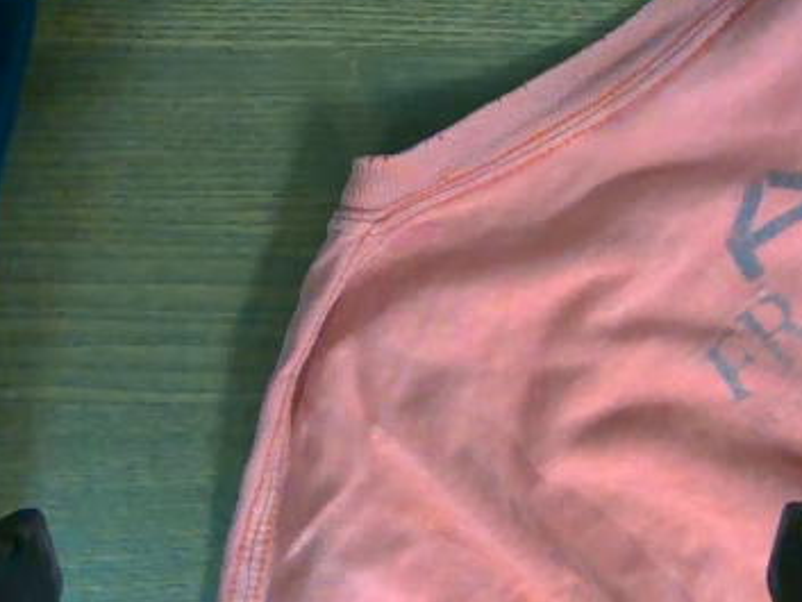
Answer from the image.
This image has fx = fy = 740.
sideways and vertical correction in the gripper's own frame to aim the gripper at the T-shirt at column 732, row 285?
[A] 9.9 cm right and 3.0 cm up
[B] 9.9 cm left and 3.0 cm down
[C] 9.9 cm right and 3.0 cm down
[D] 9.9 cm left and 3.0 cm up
[C]

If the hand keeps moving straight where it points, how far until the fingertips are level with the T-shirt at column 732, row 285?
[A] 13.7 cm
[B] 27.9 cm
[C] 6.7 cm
[A]

